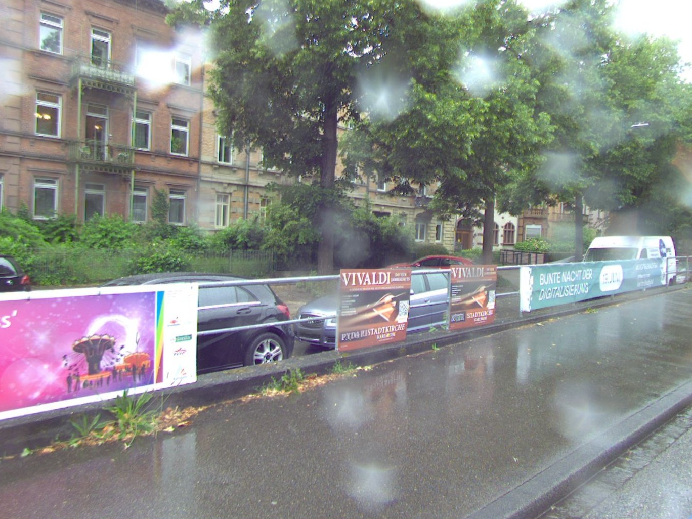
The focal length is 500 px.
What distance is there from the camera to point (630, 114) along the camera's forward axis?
27776 mm

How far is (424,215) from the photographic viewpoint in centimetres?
4190

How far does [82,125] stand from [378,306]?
22237mm

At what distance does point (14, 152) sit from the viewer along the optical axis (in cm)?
2075

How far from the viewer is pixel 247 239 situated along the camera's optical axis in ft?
74.8

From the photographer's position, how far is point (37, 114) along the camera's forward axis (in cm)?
2396

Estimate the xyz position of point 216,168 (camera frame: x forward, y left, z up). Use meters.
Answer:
(27.70, 7.29, 4.89)

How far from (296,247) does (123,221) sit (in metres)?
8.14

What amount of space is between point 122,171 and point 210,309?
20604 mm

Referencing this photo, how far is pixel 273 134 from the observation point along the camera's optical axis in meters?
19.3

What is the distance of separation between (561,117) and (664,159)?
1273 cm

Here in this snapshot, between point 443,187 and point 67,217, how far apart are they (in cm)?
1736

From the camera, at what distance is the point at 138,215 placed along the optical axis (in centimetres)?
2572

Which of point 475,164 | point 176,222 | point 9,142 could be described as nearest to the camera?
point 475,164

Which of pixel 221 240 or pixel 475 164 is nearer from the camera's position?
pixel 475 164

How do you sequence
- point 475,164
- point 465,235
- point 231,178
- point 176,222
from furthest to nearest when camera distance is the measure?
point 465,235 > point 231,178 > point 176,222 > point 475,164

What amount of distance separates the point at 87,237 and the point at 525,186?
25759mm

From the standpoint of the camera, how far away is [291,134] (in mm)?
17153

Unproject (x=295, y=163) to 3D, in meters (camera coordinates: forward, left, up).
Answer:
(16.00, 1.63, 2.97)

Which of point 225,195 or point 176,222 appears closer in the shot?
point 176,222

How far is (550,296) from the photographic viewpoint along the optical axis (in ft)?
28.8

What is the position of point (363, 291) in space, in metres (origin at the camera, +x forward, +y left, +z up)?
(5.50, -0.19, -0.33)

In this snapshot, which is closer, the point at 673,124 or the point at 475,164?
the point at 475,164
